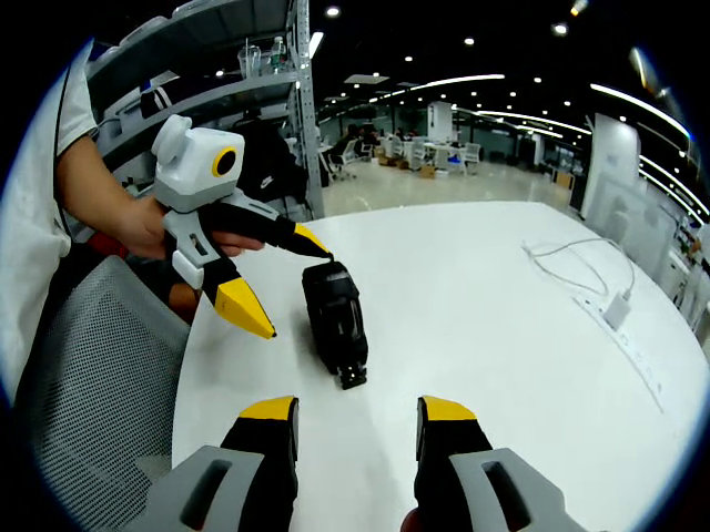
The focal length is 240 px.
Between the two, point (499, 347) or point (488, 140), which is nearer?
point (499, 347)

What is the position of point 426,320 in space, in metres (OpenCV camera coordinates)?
(0.079, 0.045, 0.261)

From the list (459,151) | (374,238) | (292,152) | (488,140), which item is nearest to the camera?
(374,238)

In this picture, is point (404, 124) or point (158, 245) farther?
point (404, 124)

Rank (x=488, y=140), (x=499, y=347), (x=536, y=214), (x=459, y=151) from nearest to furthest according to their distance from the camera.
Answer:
(x=499, y=347)
(x=536, y=214)
(x=459, y=151)
(x=488, y=140)

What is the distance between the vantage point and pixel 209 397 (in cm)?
18.1

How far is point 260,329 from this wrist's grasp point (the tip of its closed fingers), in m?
0.074

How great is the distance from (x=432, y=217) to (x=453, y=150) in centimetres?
426.4

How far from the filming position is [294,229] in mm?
232

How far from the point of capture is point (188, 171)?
126 mm

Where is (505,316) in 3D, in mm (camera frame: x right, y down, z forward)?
(188, 44, 256)

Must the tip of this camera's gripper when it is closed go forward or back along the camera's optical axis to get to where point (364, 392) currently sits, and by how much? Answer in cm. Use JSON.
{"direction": "forward", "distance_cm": 6.8}

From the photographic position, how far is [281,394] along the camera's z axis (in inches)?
7.57

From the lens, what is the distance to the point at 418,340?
239 millimetres

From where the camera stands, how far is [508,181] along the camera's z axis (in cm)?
365.4

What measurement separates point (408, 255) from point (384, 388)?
23.6 cm

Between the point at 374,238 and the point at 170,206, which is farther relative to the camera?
the point at 374,238

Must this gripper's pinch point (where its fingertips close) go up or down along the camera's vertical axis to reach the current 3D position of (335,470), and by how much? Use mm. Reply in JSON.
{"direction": "down", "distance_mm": 82}

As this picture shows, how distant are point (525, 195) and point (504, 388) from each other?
421.4 cm

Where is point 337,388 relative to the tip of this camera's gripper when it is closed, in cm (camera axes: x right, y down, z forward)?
(-2.2, 3.6, 7.3)

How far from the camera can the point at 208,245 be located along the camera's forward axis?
14.7 cm

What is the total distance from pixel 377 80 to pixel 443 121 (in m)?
1.748

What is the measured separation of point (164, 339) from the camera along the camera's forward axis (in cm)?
22.8

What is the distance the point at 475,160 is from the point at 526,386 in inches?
198.29

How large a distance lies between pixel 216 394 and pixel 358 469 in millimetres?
153

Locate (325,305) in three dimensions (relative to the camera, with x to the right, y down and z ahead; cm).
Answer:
(-2.6, 1.9, 18.8)

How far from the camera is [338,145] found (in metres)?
3.810
